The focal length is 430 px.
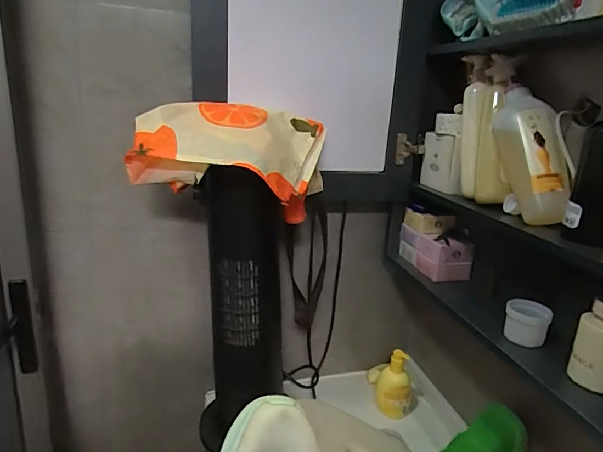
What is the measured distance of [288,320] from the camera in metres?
0.99

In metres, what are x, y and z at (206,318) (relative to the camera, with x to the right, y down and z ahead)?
(-0.218, 0.211, 0.980)

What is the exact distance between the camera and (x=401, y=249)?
38.00 inches

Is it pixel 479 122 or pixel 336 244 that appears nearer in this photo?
pixel 479 122

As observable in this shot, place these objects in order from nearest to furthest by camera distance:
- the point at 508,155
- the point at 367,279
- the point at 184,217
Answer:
the point at 508,155
the point at 184,217
the point at 367,279

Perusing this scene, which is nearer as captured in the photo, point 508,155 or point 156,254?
point 508,155

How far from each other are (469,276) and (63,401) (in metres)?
0.89

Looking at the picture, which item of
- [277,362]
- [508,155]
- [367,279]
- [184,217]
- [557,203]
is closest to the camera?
[557,203]

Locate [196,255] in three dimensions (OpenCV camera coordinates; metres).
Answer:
(-0.231, 0.065, 0.946)

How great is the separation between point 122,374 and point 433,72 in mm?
918

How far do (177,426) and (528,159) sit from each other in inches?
37.40

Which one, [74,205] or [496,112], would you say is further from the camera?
[74,205]

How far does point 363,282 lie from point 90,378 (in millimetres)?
665

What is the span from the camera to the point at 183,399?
102.1 cm

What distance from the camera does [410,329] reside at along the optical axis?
1063 millimetres

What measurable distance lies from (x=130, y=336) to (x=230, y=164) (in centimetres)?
55.7

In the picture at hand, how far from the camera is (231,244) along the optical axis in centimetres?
81.1

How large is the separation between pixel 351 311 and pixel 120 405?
1.928 feet

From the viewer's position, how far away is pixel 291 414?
0.42m

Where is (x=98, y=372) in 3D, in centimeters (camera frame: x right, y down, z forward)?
(-44.7, 32.2, 94.7)

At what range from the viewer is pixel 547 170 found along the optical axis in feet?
1.98

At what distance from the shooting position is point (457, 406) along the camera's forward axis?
39.83 inches

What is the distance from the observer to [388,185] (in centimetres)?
91.4
